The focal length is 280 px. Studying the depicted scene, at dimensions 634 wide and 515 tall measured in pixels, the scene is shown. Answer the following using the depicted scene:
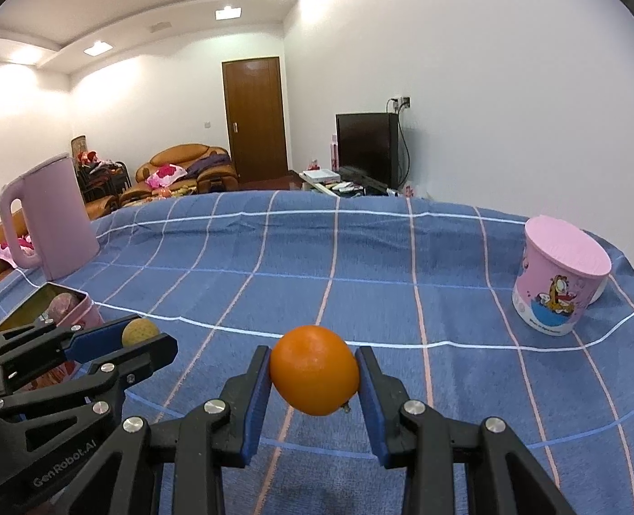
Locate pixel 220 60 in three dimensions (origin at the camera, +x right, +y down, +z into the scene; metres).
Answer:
(-1.432, -3.065, 3.294)

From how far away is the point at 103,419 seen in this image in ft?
0.20

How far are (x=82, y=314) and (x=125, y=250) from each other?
9.28 inches

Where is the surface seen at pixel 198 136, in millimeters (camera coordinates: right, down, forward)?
(-1785, -1880, 3689)

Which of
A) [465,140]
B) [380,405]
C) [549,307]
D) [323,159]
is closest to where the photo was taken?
[380,405]

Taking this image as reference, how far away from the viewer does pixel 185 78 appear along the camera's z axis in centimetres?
323.4

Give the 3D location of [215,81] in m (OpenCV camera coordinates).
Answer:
(-1.505, -2.727, 3.425)

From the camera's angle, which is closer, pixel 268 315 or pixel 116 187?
pixel 268 315

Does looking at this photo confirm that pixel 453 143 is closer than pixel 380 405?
No

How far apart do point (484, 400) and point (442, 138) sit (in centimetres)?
135.9

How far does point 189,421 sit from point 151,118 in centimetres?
461.6

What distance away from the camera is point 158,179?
2.94 m

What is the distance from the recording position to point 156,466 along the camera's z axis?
0.05m

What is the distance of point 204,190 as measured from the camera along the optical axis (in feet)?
9.84

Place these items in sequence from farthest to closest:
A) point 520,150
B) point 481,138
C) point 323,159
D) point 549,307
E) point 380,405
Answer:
point 323,159, point 481,138, point 520,150, point 549,307, point 380,405

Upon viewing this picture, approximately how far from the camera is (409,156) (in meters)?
1.50

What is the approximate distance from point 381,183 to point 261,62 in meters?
3.48

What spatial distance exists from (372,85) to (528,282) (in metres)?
1.92

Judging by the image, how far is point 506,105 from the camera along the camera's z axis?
76.8 cm

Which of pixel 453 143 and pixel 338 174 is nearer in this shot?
pixel 453 143

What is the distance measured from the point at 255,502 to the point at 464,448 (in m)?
0.12

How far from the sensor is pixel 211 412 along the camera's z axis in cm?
6.9

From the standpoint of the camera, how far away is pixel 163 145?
138.89 inches
